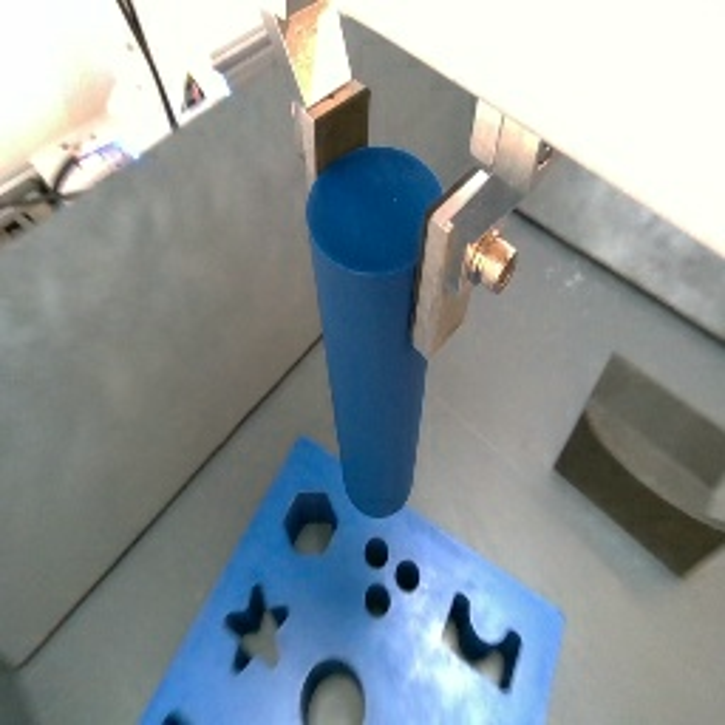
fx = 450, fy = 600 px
1. Along the viewing direction, how far away is the spot at 545,293, in cm? Number only.
52.6
2. Of the spot at 525,635 and the spot at 261,488, is the latter farther from the camera?
yes
3. What's the distance from my viewpoint to the spot at 256,601, in cm? Number only.
33.9
4. Checking: how far is the spot at 111,615 from the spot at 349,564, in cm? Number only.
20.7
5. The spot at 111,615 — depth, in cm? Number only.
36.8
